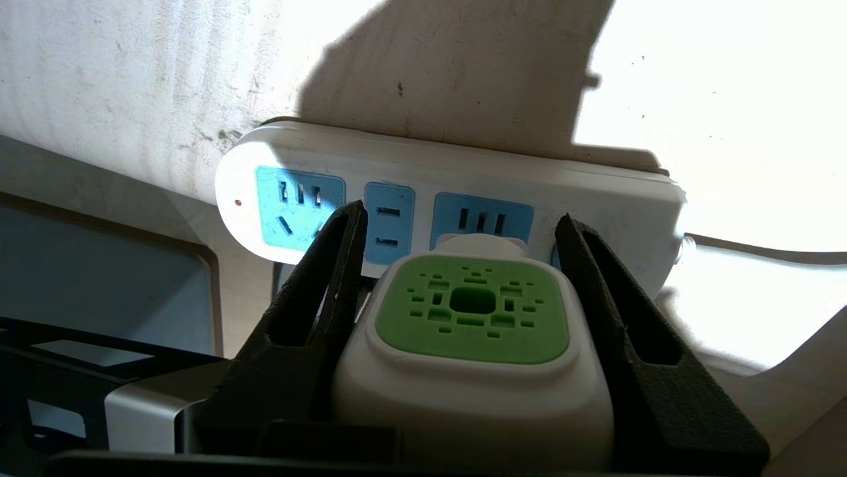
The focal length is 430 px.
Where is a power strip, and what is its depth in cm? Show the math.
Pixel: (437, 189)
Endpoints: (216, 182), (677, 248)
Size in pixels = √((677 − 216)² + (248 − 182)²) = 466 px
Physical size ≈ 18.9 cm
Depth = focal length × physical size / size in pixels = 430 × 18.9 / 466 = 17.4 cm
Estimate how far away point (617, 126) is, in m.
0.17
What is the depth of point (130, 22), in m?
0.18
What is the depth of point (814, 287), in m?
0.19
